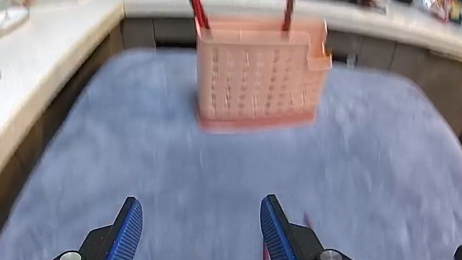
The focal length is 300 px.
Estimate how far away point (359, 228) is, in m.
0.299
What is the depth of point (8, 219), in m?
0.297
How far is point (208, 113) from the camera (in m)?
0.410
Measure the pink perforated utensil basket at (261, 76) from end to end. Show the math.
Actual size ≈ 15.8 cm
Edges: (263, 18), (264, 127)
Size in the image = sqrt((264 - 263)^2 + (127 - 18)^2) = 109 px
